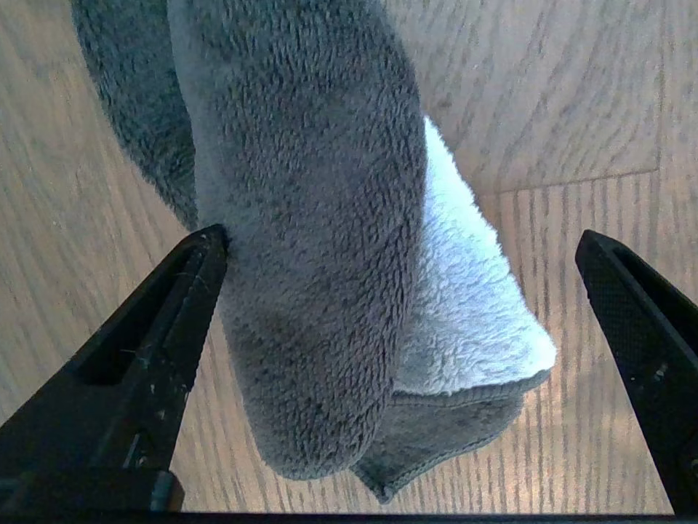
Quick one: the spot at (505, 302) nearer the lens than the spot at (123, 249)?
Options: Yes | No
Yes
Next: the spot at (563, 284) or the spot at (656, 49), which is closer to the camera?
Options: the spot at (563, 284) | the spot at (656, 49)
the spot at (656, 49)
Which one's further back, the spot at (627, 424) or the spot at (522, 46)?
Options: the spot at (522, 46) | the spot at (627, 424)
the spot at (627, 424)
how far between the spot at (563, 284) and the spot at (505, 302)
Options: 0.9 inches | 1.8 inches
1.8 inches
Looking at this photo, what's the depth of the spot at (556, 124)?
Options: 5.8 inches | 2.3 inches | 3.6 inches | 1.4 inches
5.8 inches
